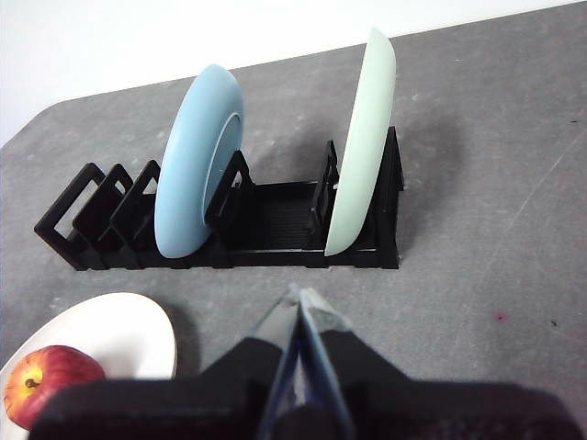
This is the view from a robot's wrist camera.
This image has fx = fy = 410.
Between the surface at <360, 67> and the surface at <218, 264>, the one that lies farther from the camera is the surface at <360, 67>.
How much farther the surface at <245, 243> is than the surface at <277, 340> from the camera: 36.6 cm.
The depth of the surface at <502, 39> minus the depth of the surface at <542, 137> comes out to 15.4 cm.
Measured from the camera, the surface at <251, 293> is 42.1 cm away.
